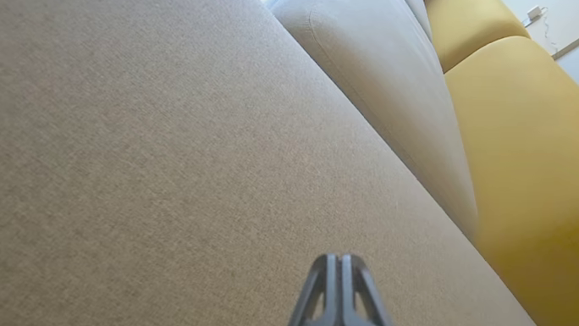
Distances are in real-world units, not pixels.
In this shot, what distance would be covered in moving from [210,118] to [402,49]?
2.653 ft

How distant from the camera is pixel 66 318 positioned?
155 mm

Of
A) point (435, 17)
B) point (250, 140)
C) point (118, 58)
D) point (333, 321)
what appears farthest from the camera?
point (435, 17)

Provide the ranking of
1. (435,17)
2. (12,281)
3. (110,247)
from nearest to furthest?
(12,281)
(110,247)
(435,17)

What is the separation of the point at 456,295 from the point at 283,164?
234mm

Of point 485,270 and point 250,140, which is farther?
point 485,270

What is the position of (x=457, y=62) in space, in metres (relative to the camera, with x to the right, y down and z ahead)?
(0.716, -0.432, 1.744)

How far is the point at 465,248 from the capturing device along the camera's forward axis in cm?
50.2

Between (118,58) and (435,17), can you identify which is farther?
(435,17)

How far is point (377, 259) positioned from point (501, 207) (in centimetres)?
68.7

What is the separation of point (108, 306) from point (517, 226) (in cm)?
83.7

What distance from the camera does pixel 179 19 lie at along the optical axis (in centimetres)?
30.7

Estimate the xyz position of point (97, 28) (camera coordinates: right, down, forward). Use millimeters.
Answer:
(-104, -73, 243)

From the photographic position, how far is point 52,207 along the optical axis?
17.2cm

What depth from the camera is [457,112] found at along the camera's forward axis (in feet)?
4.38

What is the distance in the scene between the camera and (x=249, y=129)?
0.944ft

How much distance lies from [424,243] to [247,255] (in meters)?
0.23

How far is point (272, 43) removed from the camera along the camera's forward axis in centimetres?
40.5

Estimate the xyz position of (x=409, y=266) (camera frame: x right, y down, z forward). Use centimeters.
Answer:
(10.4, 9.0, 34.7)

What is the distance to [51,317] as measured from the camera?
6.01 inches

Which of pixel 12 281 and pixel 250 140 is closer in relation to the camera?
pixel 12 281

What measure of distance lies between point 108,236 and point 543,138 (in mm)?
1036

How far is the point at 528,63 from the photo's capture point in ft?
4.22
